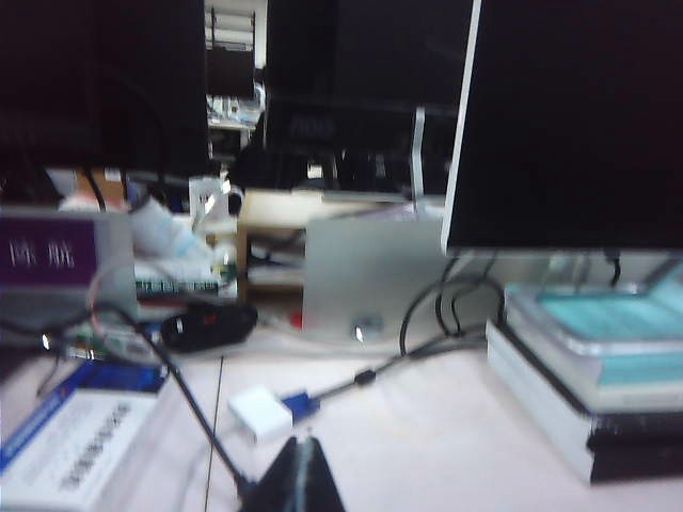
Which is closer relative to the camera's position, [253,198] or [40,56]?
[40,56]

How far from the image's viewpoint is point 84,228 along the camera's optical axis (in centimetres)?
51.1

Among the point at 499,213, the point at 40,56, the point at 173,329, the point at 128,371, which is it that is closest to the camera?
the point at 40,56

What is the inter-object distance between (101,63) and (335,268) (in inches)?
14.00

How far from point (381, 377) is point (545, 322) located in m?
0.189

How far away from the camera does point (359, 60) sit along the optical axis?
670mm

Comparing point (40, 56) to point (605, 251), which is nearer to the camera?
point (40, 56)

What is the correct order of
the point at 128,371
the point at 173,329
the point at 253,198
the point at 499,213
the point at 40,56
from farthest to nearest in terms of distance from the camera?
the point at 253,198
the point at 173,329
the point at 128,371
the point at 499,213
the point at 40,56

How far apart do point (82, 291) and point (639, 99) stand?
0.584 meters

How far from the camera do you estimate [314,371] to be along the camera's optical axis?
0.559 m

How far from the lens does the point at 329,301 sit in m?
0.619

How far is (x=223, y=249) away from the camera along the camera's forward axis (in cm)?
72.0

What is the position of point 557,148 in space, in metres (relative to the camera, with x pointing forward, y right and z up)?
(0.425, 0.181, 0.095)

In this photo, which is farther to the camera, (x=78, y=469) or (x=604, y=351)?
(x=604, y=351)

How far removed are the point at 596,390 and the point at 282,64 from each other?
0.537 m

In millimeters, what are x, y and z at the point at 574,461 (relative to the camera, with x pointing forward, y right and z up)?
(442, 203, -185)

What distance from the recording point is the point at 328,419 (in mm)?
479

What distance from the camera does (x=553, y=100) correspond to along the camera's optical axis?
40.9 centimetres

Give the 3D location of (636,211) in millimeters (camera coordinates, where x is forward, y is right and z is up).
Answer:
(459, 270, 43)

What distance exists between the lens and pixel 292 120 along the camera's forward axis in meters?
0.680

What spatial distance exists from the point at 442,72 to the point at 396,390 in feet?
1.482

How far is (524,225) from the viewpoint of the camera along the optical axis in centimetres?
44.4

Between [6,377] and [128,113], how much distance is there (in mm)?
319
